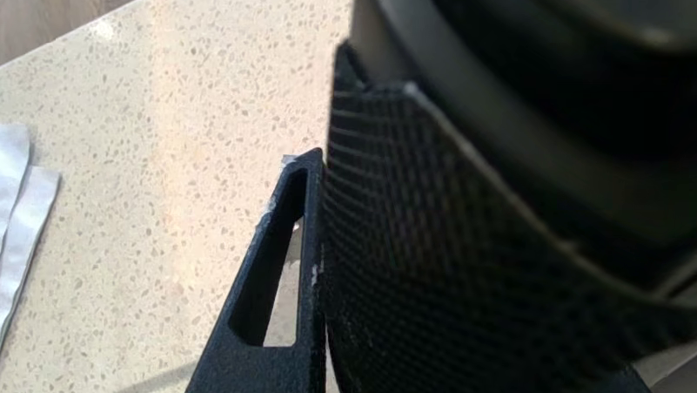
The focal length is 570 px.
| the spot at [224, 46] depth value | 33.0 centimeters |
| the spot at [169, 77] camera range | 33.7 centimeters |
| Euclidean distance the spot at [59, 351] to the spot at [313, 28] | 23.2 centimeters |
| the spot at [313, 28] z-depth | 31.1 centimeters |
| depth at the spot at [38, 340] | 31.7 centimeters |
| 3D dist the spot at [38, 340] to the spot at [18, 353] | 1.6 centimeters |
